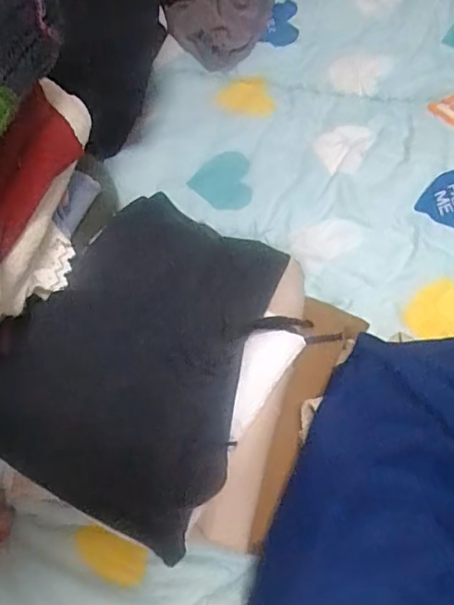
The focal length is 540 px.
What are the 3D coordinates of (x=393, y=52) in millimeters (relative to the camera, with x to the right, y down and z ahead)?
(221, -335, 727)

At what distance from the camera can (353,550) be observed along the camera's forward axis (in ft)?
1.468

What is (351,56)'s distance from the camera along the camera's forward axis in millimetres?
723

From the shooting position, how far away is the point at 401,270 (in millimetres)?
623

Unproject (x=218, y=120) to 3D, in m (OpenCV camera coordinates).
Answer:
(-0.012, -0.236, 0.692)

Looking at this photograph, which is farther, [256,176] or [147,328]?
[256,176]

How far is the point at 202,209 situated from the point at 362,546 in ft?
1.285

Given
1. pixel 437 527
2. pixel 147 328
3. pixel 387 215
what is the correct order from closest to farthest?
pixel 437 527
pixel 147 328
pixel 387 215

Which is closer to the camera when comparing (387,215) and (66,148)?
(66,148)

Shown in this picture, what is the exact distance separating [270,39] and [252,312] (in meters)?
0.427

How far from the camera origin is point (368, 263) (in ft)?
2.058

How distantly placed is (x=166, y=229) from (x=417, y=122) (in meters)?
0.367

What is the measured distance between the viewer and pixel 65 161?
1.459ft

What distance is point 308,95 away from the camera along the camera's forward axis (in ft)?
2.286

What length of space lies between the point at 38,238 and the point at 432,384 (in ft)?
1.202

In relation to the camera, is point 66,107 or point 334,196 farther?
point 334,196

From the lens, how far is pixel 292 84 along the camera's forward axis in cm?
69.9

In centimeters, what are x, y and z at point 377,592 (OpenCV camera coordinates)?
(11.8, 22.8, 43.6)

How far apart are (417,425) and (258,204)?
309mm

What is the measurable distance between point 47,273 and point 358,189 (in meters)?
0.381

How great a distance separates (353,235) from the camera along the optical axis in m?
0.638

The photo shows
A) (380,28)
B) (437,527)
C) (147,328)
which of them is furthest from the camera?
(380,28)

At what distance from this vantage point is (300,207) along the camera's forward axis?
2.123 ft
